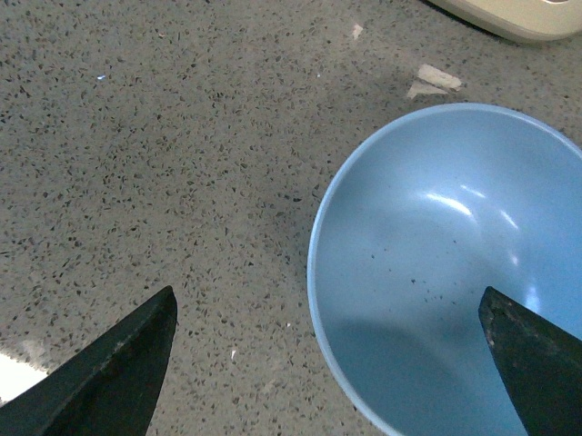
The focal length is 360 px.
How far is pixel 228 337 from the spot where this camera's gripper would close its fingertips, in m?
0.09

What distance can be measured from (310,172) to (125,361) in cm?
13.4

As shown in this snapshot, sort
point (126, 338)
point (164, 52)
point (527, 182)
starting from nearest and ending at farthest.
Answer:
point (126, 338)
point (527, 182)
point (164, 52)

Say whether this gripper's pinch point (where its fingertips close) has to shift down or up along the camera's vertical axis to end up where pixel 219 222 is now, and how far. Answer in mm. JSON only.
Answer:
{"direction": "up", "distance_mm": 22}

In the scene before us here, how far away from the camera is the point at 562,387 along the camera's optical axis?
73 millimetres

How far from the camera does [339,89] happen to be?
0.641 feet

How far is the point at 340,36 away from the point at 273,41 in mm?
38

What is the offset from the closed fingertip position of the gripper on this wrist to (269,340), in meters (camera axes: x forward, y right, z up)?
(0.072, -0.019, -0.035)

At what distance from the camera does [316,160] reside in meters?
0.19

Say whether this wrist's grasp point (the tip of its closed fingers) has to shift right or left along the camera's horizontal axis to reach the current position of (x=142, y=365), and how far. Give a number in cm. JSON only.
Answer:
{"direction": "left", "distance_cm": 4.2}

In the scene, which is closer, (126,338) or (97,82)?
(126,338)

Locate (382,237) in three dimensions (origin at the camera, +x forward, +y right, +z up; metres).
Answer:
(0.182, 0.046, -0.007)

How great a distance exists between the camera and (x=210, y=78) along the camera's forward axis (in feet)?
0.62

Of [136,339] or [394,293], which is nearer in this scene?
[136,339]

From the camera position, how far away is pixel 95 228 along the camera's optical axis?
0.563ft

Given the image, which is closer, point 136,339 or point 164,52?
point 136,339

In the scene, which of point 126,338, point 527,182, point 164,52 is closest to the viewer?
point 126,338

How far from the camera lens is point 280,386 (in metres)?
0.17

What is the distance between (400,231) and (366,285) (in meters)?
0.03

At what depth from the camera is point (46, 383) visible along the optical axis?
6.5 centimetres

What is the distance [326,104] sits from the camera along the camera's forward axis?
0.19 meters

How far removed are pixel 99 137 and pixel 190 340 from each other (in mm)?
108

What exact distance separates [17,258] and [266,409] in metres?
0.14

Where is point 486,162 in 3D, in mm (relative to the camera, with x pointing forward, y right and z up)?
(166, 90, 28)

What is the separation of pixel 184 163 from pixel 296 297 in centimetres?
8.7

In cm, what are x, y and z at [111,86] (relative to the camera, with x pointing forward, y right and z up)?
(18.2, -9.0, 6.9)

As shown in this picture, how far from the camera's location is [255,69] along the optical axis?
0.628 feet
